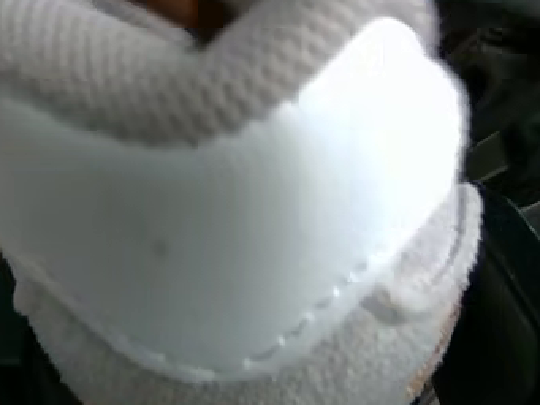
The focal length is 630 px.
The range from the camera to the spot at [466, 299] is 7.6 centimeters.
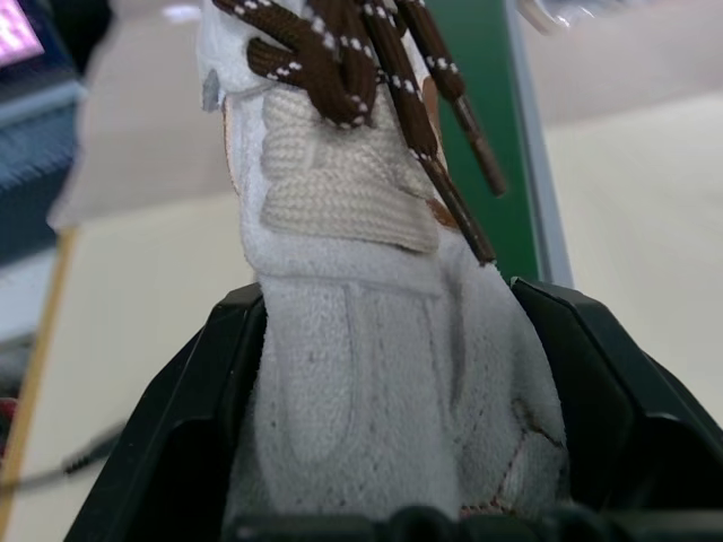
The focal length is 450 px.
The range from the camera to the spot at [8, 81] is 46.1 centimeters.
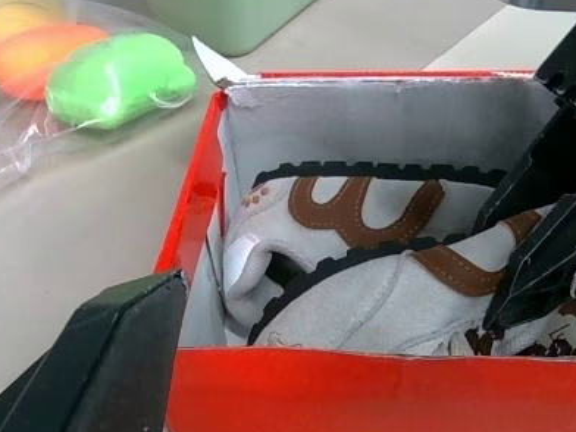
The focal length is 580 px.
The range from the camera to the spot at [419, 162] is 26.1 centimeters.
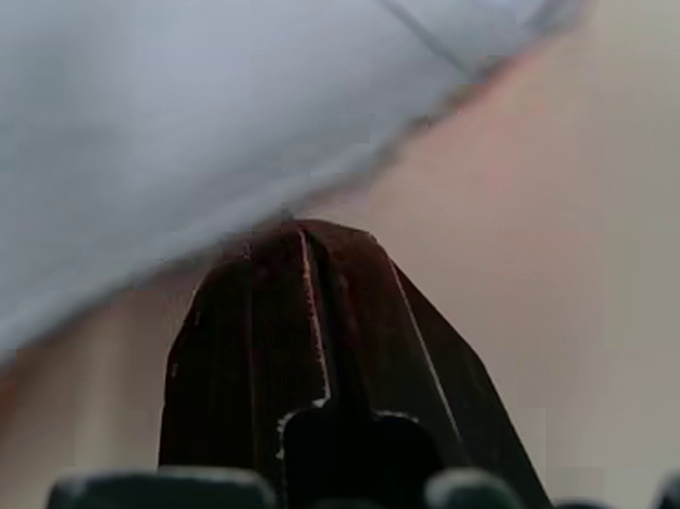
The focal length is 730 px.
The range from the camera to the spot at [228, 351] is 6.8 centimeters.
